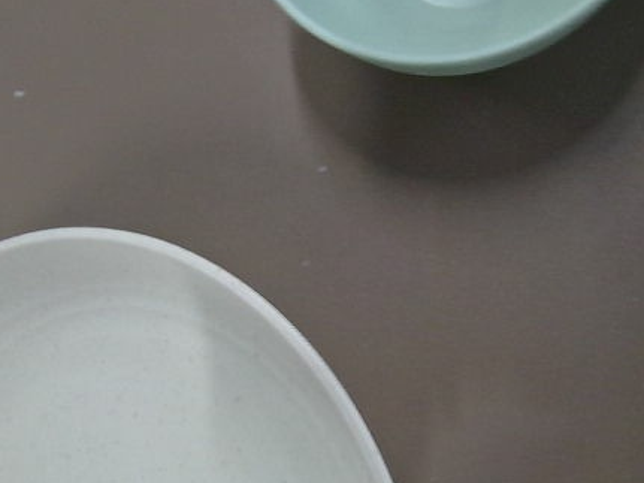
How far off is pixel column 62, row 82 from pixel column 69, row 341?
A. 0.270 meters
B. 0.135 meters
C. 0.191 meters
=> C
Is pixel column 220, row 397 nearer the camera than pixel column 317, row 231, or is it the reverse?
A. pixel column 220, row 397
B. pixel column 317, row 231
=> A
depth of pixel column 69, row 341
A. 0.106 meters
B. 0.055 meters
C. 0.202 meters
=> C
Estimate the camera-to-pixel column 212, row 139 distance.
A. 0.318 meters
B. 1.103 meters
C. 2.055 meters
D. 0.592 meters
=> A
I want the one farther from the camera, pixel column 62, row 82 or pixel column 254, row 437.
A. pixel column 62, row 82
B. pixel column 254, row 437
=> A
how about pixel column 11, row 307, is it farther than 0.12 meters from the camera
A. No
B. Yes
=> B
